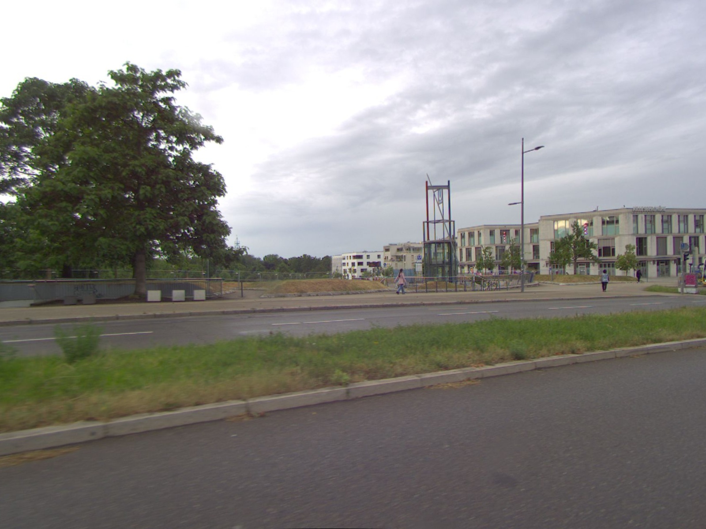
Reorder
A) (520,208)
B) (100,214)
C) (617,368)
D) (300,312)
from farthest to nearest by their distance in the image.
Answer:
(520,208)
(100,214)
(300,312)
(617,368)

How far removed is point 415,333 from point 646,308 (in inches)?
414

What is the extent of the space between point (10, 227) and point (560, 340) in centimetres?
2941

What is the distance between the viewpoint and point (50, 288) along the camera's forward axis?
2120 cm

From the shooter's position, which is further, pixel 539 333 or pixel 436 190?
pixel 436 190

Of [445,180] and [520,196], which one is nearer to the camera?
[520,196]

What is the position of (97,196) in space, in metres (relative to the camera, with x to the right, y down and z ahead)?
(-10.43, -2.66, 17.31)

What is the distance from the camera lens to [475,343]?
7254mm

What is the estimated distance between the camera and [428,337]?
7.65 metres

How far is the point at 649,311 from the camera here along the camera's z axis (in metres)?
13.1

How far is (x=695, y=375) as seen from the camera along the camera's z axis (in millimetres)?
6317

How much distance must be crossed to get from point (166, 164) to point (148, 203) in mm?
2290

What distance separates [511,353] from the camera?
6.80m

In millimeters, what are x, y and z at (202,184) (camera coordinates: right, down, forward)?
(-7000, -3549, 19895)

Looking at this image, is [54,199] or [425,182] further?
[425,182]

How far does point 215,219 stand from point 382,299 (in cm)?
846

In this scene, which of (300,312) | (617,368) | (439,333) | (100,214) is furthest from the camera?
(100,214)

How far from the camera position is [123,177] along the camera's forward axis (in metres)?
19.7

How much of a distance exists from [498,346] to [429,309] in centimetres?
815

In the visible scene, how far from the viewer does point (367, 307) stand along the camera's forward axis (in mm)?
15205

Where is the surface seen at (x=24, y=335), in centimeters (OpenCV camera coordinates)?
(-682, 142, 871)

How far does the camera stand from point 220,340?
22.4 feet

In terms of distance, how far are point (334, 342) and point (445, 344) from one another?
6.03 ft
